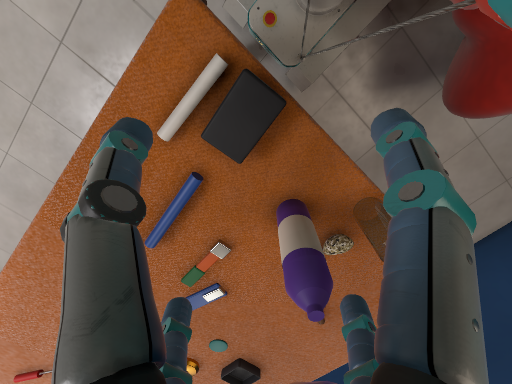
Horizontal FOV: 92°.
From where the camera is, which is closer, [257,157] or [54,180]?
[257,157]

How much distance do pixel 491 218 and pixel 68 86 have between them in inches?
92.26

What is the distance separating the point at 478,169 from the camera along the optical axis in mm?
1294

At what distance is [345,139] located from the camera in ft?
4.04

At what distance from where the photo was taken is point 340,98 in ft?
3.76

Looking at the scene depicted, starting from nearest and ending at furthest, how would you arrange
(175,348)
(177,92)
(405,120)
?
(405,120) < (175,348) < (177,92)

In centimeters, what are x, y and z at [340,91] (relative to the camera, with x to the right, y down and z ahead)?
(38.9, -46.3, 113.2)

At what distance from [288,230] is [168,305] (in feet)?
1.06

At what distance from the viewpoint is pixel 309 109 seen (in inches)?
45.99

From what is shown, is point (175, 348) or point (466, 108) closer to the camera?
point (175, 348)

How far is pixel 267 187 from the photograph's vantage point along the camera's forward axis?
1.754 feet

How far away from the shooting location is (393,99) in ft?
3.75

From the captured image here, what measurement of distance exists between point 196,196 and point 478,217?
1.68 m

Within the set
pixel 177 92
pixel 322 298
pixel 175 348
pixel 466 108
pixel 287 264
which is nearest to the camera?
pixel 175 348

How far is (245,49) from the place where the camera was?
0.42 m

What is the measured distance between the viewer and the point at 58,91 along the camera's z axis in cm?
114.4

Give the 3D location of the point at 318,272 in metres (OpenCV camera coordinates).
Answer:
(0.089, 0.115, 0.351)

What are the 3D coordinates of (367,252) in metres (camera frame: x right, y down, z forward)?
(0.278, 0.151, 0.612)

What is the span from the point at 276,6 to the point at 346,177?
64.9 cm

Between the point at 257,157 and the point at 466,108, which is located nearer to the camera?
the point at 257,157

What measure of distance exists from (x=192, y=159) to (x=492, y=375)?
1618 mm

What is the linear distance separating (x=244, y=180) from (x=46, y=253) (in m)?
0.55

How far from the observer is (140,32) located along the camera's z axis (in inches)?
40.82
